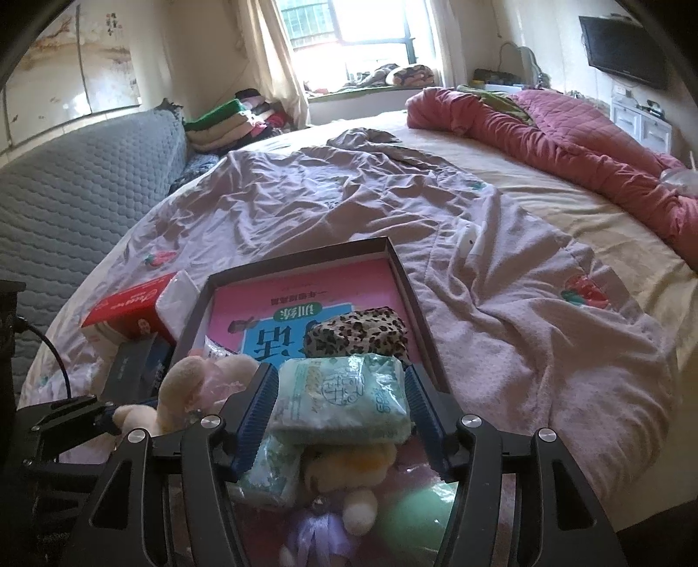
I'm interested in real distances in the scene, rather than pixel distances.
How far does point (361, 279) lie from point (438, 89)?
1.033 m

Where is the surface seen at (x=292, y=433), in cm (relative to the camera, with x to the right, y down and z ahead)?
(-2.7, 7.2, 12.9)

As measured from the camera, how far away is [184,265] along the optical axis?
427 millimetres

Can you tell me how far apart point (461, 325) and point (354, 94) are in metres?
2.968

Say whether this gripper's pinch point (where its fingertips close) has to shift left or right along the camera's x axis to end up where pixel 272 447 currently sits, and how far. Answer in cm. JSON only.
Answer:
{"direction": "left", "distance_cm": 4.1}

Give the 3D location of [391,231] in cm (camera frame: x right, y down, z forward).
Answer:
(6.2, -8.8, 34.3)

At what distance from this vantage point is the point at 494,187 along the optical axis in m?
0.367

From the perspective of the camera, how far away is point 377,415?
0.123 meters

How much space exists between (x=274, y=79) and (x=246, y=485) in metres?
2.850

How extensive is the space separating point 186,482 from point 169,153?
5.659 feet

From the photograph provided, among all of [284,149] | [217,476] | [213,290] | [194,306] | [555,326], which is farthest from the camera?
[284,149]

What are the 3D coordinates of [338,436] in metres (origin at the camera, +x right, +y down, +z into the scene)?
(-0.003, 0.071, 0.126)

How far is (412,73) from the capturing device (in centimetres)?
207.0

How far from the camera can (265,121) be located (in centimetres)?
178.1

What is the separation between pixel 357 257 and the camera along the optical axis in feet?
1.005

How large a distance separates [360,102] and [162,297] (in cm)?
295.5

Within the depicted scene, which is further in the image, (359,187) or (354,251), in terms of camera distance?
(359,187)

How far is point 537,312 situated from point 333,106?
9.648 feet

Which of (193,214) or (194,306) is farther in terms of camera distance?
(193,214)

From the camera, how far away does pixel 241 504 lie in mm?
119

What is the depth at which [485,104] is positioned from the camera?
26.35 inches

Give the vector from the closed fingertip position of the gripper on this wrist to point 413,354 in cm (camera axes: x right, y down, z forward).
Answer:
(5.5, 0.9, 8.3)

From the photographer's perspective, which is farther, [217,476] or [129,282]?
[129,282]

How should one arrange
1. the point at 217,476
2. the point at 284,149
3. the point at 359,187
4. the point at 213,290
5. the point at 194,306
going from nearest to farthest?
the point at 217,476, the point at 194,306, the point at 213,290, the point at 359,187, the point at 284,149

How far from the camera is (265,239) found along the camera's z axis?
42.5cm

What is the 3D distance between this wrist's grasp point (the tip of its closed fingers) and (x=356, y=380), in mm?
14

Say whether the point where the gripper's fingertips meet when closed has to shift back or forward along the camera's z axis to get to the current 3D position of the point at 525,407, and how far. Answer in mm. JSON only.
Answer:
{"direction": "forward", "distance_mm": 20}
